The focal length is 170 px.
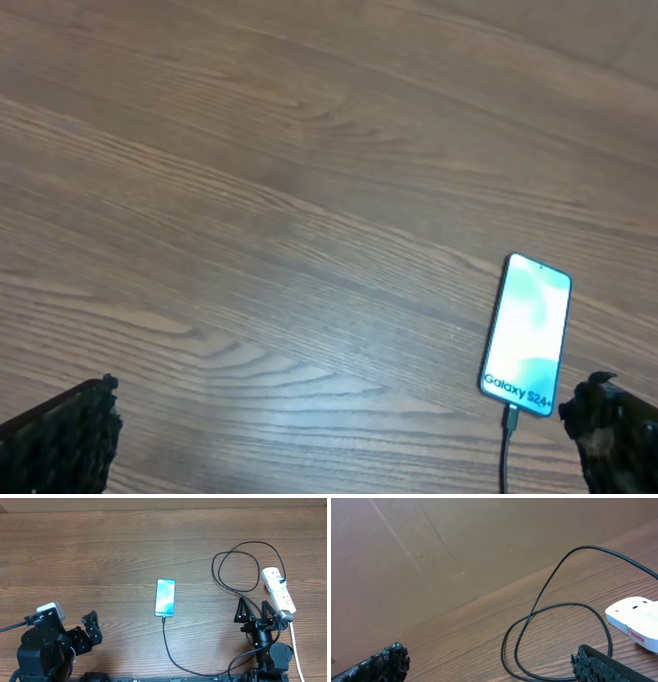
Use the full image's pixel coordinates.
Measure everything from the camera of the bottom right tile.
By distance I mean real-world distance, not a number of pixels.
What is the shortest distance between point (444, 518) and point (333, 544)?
0.42m

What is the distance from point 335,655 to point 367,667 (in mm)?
1113

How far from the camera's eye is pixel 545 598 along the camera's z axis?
1.488 ft

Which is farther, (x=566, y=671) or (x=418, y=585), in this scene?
(x=418, y=585)

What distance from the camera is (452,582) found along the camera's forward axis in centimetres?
65.2

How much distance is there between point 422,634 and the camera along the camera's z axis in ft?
2.10

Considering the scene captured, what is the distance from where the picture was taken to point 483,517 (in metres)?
0.55

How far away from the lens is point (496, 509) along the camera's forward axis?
542 millimetres

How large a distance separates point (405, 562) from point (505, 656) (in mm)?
507

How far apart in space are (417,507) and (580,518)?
52.1 centimetres

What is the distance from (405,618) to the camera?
2.396 ft

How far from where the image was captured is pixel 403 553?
616 millimetres

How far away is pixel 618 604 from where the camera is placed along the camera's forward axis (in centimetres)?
29.1

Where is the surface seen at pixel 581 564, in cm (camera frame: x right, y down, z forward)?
(25.7, -7.3, 50.5)

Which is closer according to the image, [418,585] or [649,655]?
[649,655]

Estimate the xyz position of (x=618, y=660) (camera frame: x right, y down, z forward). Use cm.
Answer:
(17.4, 9.9, 24.1)

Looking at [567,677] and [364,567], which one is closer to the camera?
[567,677]

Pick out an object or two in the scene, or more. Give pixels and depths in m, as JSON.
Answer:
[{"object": "brown cardboard wall", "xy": [458, 543], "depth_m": 0.592}]
